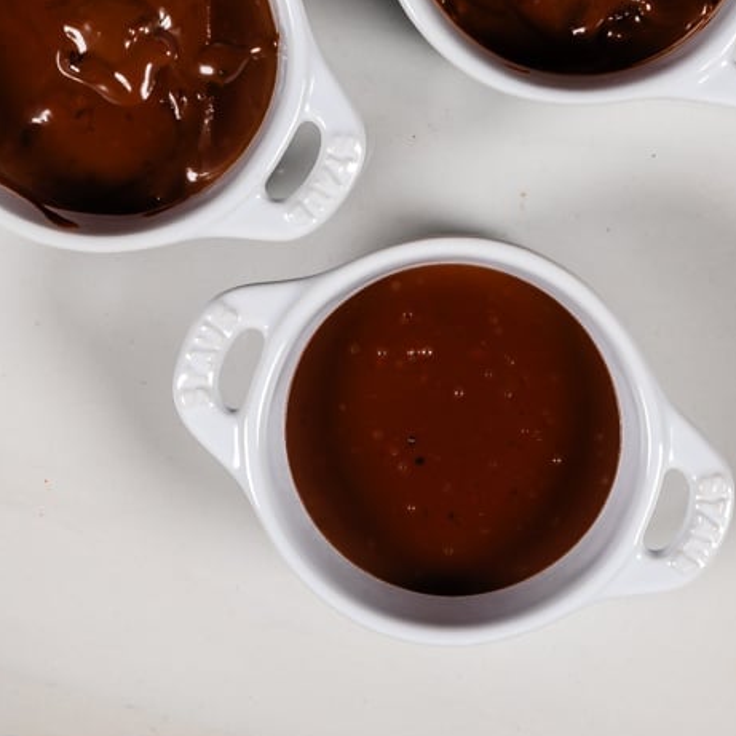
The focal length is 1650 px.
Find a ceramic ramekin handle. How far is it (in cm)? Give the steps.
Pixel: (211, 361)
Endpoints: (203, 446), (245, 286)
Apparent span = √((245 - 203)² + (446 - 286)²) = 165 px
True span ≈ 3.9 cm
Depth = focal length × true span / apparent span = 1650 × 3.9 / 165 = 39.0 cm
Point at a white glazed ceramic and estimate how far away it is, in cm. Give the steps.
Pixel: (404, 607)
Endpoints: (178, 366), (719, 538)
Apparent span = √((719 - 178)² + (538 - 366)²) = 568 px
True span ≈ 13.7 cm
Depth = focal length × true span / apparent span = 1650 × 13.7 / 568 = 39.8 cm
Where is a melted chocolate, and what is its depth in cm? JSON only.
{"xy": [98, 48], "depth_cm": 40.0}
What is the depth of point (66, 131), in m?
0.41
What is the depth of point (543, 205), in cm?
44.2
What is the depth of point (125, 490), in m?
0.44
